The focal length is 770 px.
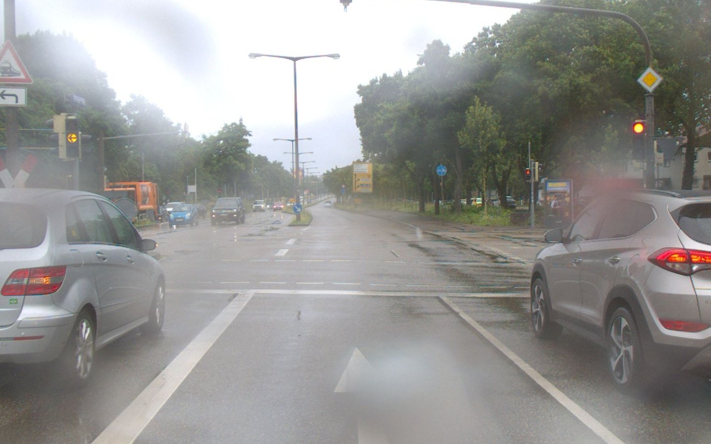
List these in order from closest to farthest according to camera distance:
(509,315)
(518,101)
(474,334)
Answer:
(474,334)
(509,315)
(518,101)

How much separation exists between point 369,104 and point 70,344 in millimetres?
68877

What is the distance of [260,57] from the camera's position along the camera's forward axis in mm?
46945

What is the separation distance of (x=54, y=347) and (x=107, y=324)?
1.05 metres

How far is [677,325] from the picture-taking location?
568 cm

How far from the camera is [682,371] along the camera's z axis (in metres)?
5.82

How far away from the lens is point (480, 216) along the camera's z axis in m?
48.2

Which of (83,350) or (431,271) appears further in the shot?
(431,271)

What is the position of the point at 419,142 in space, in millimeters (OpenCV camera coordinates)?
(4517, -5309, 54145)

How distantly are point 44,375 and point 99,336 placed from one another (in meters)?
0.77

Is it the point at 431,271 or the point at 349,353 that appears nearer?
the point at 349,353

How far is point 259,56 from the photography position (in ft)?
154

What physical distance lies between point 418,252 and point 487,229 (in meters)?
18.4

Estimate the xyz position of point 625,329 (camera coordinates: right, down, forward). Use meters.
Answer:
(2.06, 0.78, 5.87)

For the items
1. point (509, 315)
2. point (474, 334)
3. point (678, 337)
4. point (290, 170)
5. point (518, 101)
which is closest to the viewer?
point (678, 337)

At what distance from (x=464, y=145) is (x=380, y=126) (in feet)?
57.2

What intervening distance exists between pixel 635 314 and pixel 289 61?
141ft

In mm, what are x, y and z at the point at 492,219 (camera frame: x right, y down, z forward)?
(7883, -172, 44334)

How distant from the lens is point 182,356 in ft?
24.6

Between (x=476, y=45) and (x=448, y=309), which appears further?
(x=476, y=45)

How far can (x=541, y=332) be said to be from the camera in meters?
9.02

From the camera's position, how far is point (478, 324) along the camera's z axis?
32.6 ft

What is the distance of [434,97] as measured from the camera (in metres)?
52.4
